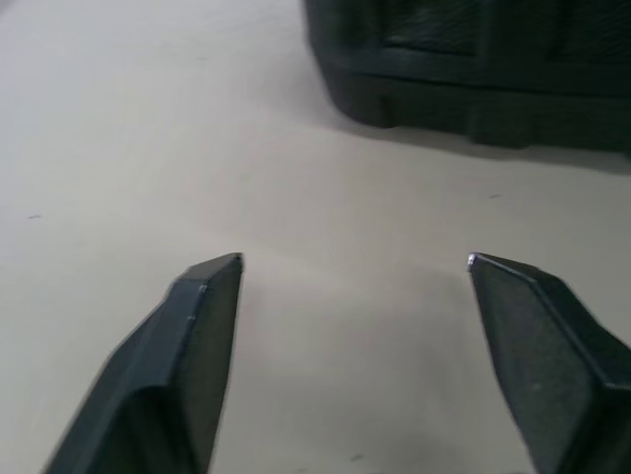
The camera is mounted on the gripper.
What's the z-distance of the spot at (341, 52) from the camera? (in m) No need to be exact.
approximately 0.13 metres

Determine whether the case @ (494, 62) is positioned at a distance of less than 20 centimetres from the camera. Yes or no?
yes

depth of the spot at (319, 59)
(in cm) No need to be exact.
approximately 14 centimetres

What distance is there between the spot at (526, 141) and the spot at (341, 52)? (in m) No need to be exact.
approximately 0.06 metres

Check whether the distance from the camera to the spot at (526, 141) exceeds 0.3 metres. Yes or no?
no

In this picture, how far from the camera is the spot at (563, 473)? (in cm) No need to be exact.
approximately 6 centimetres

